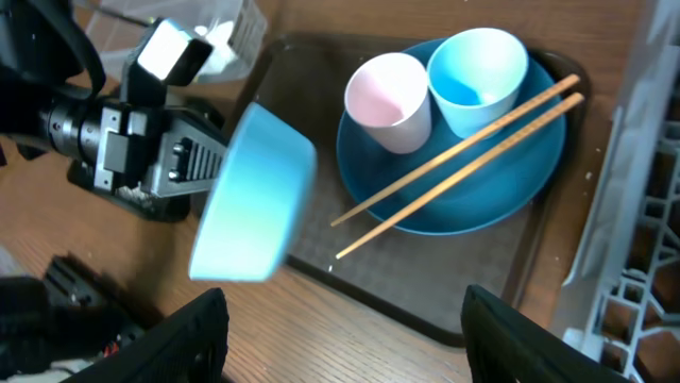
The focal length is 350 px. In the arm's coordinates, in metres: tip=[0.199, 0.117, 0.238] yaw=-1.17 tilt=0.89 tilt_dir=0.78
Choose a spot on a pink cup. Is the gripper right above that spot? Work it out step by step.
Pink cup: at (386, 92)
Where the gripper would land: (453, 323)
Error right in the image ≈ -0.033 m
Error up in the image ≈ 0.216 m
Image right, in the arm's axes = (cos(yaw), sin(yaw)) = (cos(-1.17), sin(-1.17)) = (0.390, -0.921)
Image up, in the arm's axes = (-sin(yaw), cos(yaw)) = (0.921, 0.390)
Move = error right × image right + error up × image up = -0.033 × (0.390, -0.921) + 0.216 × (0.921, 0.390) = (0.186, 0.115) m
New position = tip + move = (0.199, 0.117) + (0.186, 0.115) = (0.385, 0.232) m
Distance to move = √(0.186² + 0.115²) = 0.219 m
Lined up (within 0.02 m)? 0.219 ≥ 0.02, so no
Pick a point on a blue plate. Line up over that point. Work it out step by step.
Blue plate: at (499, 189)
Where the gripper would land: (453, 323)
Error right in the image ≈ 0.055 m
Error up in the image ≈ 0.115 m
Image right, in the arm's axes = (cos(yaw), sin(yaw)) = (cos(-1.17), sin(-1.17)) = (0.390, -0.921)
Image up, in the arm's axes = (-sin(yaw), cos(yaw)) = (0.921, 0.390)
Move = error right × image right + error up × image up = 0.055 × (0.390, -0.921) + 0.115 × (0.921, 0.390) = (0.127, -0.006) m
New position = tip + move = (0.199, 0.117) + (0.127, -0.006) = (0.326, 0.111) m
Distance to move = √(0.127² + (-0.006)²) = 0.127 m
Lined up before the move (within 0.02 m)? 0.127 ≥ 0.02, so no
